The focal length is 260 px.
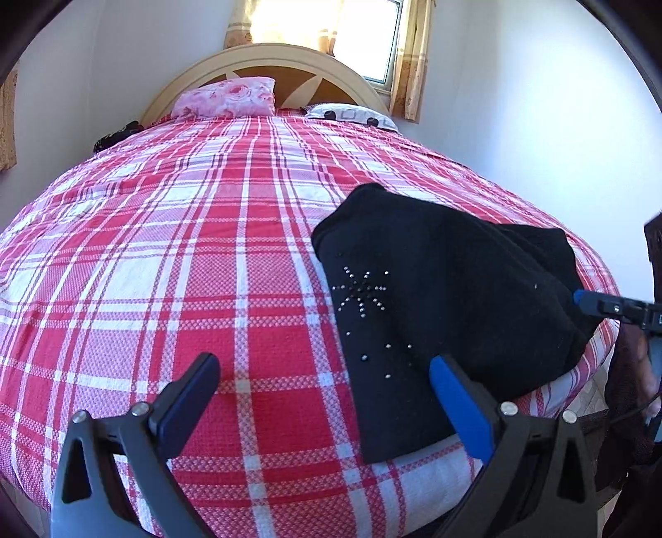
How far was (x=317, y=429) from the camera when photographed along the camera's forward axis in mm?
100

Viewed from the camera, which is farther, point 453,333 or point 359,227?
point 359,227

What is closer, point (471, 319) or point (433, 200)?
point (471, 319)

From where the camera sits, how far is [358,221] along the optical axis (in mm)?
166

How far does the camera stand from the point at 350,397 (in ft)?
0.375

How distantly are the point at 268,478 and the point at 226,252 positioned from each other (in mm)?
154

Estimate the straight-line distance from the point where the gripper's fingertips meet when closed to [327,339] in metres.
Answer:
0.007

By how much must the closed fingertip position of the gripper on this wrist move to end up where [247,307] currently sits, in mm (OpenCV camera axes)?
(-45, -20, 14)

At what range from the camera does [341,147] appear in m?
0.583

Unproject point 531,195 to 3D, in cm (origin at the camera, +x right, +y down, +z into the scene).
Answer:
(145.2, -60.1, 123.5)

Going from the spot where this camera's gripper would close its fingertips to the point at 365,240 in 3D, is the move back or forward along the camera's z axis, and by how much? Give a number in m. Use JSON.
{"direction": "forward", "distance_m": 0.024}

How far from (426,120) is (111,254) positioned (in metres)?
2.314

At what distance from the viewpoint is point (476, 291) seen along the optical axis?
4.68 inches

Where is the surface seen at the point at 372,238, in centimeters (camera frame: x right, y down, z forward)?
(3.1, -2.7, 15.3)

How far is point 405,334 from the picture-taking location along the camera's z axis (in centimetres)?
12.0

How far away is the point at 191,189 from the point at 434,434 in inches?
13.12

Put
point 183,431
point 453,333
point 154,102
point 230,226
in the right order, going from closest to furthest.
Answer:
1. point 183,431
2. point 453,333
3. point 230,226
4. point 154,102

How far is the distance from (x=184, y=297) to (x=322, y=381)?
0.097 meters

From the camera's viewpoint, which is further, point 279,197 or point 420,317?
point 279,197

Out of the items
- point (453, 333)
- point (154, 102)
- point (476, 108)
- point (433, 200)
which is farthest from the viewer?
point (476, 108)

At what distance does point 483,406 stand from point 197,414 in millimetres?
102

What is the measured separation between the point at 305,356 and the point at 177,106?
1.435 m

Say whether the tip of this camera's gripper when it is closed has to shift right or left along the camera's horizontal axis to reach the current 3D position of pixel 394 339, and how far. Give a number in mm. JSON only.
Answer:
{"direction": "right", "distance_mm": 35}

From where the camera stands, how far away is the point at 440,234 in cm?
13.7

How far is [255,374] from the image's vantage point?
0.115 metres

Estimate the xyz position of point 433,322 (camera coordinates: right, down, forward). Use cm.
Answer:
(5.6, 2.0, 11.9)

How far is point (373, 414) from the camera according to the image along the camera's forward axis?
9.9cm
